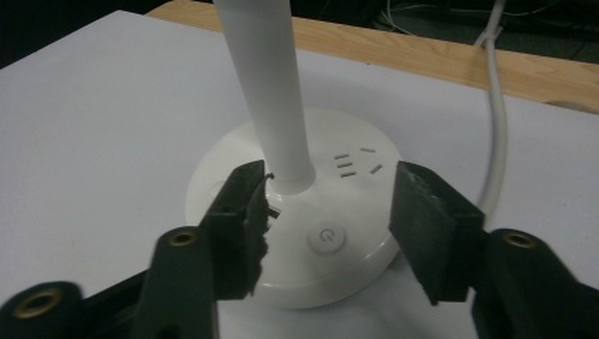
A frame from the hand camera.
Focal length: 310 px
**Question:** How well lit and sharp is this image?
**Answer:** Dim and slightly soft

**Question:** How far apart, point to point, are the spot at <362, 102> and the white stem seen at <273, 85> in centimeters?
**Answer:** approximately 14.3 centimetres

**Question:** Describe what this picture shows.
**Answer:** Two dark gripper fingers are on either side of a round white base with a power button, socket slots and an upright stem, standing on a white surface with a wooden strip behind it.

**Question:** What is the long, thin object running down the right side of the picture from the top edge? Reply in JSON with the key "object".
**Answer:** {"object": "white cable"}

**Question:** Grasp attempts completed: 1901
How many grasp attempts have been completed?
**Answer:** 1901 grasp attempts

